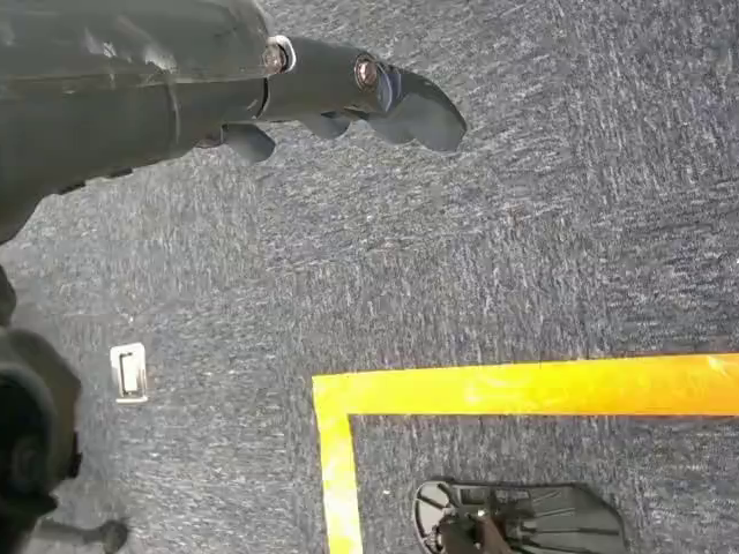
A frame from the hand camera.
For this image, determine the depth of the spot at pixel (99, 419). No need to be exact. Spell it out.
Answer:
Forty-two inches
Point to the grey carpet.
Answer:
(535, 232)
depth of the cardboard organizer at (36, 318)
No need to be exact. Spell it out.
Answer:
No cardboard organizer in this image
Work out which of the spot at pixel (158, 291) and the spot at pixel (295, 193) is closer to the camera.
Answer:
The spot at pixel (295, 193)
